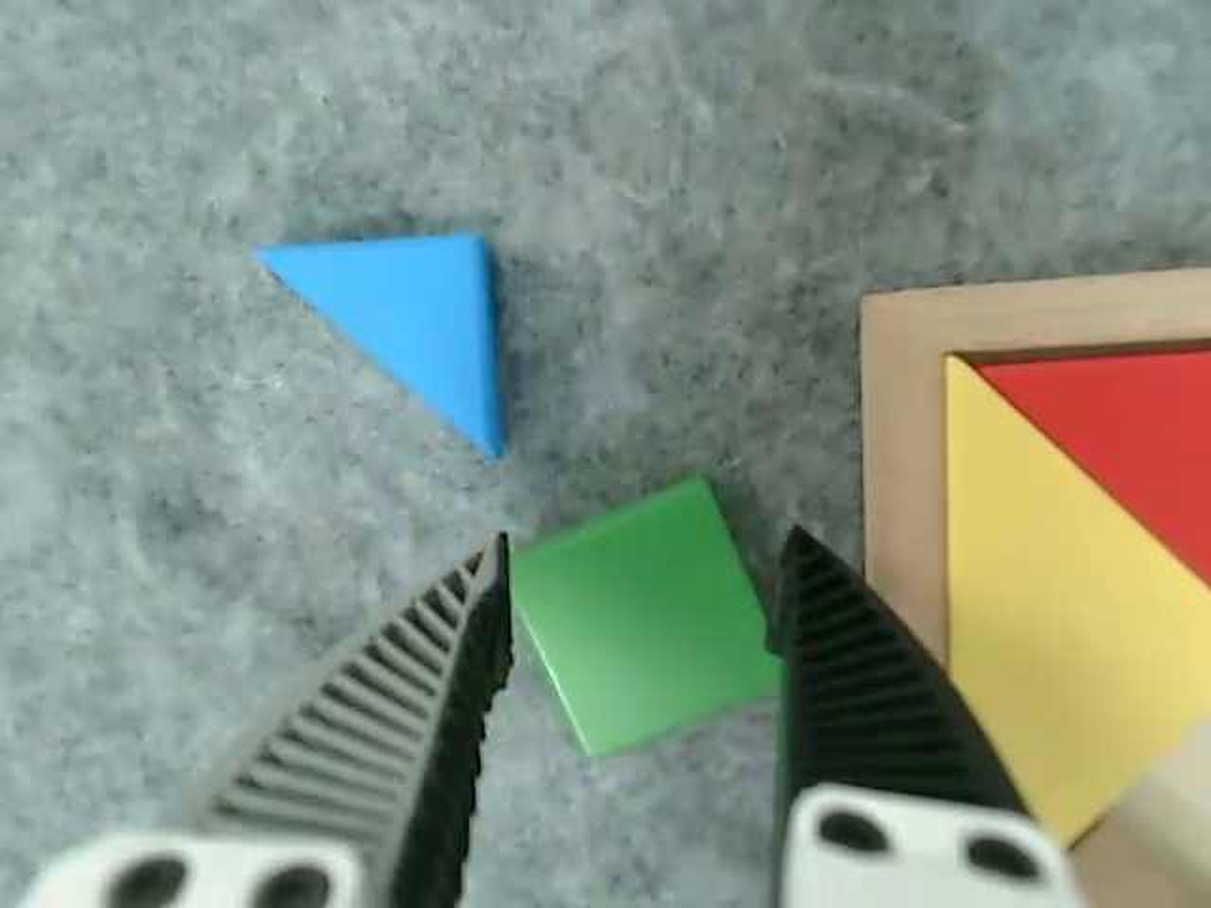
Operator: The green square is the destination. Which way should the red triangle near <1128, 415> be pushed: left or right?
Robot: left
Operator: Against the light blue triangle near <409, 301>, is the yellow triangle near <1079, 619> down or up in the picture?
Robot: down
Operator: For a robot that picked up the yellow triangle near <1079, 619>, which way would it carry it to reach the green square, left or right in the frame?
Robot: left
